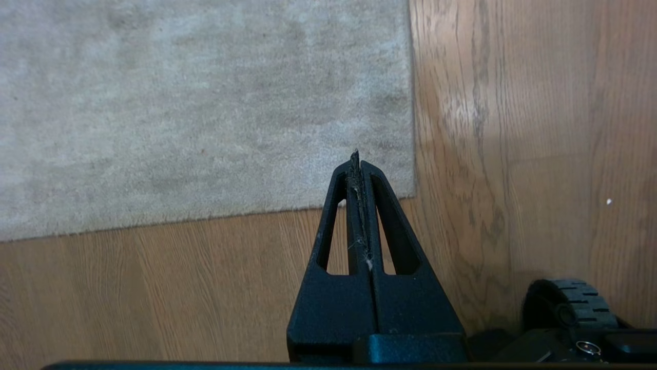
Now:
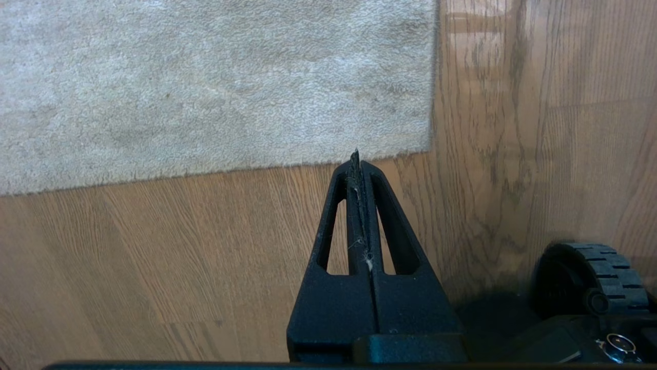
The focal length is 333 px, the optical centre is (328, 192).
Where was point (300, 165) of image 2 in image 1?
[306, 208]
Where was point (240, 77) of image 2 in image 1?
[262, 136]
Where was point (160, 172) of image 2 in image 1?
[188, 215]
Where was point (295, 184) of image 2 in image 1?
[302, 226]
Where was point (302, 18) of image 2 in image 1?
[311, 94]
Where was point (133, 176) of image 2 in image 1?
[164, 218]
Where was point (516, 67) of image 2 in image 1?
[478, 130]
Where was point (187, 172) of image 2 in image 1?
[210, 215]
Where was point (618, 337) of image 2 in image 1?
[585, 343]
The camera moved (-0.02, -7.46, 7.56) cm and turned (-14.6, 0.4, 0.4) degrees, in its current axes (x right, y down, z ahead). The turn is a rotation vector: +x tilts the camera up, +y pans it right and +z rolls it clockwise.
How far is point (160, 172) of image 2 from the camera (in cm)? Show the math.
In image 1: (188, 215)
Lens distortion: small
Without the rotation = (188, 215) rotated by (14.6, -0.4, -0.4) degrees = (183, 130)
Disparity in y = 130 − 172 = -42 px
Pixels from centre = 130 − 192 = -62 px
Depth = (focal length × move down − pixels from centre × move ahead) ÷ disparity = (333 × (-7.46) − (-62) × 7.56) ÷ (-42) = (-2484.18 − (-468.72)) ÷ (-42) = -2015.46 ÷ (-42) = 48.0 cm
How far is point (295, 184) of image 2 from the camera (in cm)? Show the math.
In image 1: (302, 226)
Lens distortion: small
Without the rotation = (302, 226) rotated by (14.6, -0.4, -0.4) degrees = (299, 141)
Disparity in y = 141 − 184 = -43 px
Pixels from centre = 141 − 192 = -51 px
Depth = (focal length × move down − pixels from centre × move ahead) ÷ disparity = (333 × (-7.46) − (-51) × 7.56) ÷ (-43) = (-2484.18 − (-385.56)) ÷ (-43) = -2098.62 ÷ (-43) = 48.8 cm
